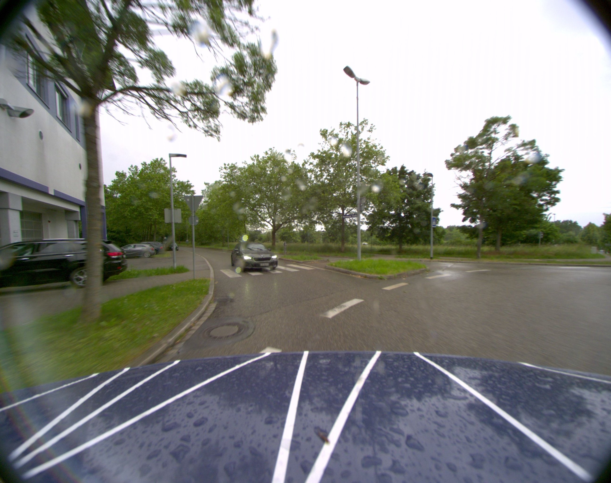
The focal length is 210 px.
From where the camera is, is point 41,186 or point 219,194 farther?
point 219,194

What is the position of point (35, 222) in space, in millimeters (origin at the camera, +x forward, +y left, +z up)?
(16835, 21265, 1666)

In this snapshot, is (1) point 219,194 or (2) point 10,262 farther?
(1) point 219,194

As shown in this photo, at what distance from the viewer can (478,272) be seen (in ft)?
34.0

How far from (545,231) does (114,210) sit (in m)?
66.3

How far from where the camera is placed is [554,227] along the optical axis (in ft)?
111

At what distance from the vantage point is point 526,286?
7178mm

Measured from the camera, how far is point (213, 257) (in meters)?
23.6

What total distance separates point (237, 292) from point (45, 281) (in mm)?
6242

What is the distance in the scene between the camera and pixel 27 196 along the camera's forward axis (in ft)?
39.7

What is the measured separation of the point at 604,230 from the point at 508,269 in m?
54.6

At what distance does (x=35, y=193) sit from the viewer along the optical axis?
12845 mm

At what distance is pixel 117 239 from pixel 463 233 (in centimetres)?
5511

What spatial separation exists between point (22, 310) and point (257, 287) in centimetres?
590

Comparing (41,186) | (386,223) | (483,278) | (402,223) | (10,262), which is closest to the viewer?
(10,262)

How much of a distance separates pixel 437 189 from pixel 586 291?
21266mm

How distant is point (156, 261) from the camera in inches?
742

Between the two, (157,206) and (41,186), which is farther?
(157,206)

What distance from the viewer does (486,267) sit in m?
11.7

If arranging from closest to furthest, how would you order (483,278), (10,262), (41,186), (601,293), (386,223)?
(601,293) < (10,262) < (483,278) < (41,186) < (386,223)

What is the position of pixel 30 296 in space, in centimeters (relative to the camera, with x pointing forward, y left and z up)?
(698, 898, -172)

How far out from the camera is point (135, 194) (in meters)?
30.8

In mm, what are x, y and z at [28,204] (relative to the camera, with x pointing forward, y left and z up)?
(14395, 18673, 2668)
